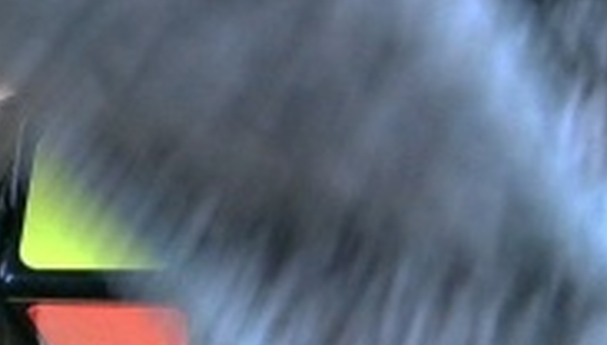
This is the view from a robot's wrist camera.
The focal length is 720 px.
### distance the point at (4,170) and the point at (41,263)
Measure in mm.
around 16 mm

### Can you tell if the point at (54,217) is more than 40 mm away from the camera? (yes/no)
yes

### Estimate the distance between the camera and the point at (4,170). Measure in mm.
around 90 mm

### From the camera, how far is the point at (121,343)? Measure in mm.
around 91 mm

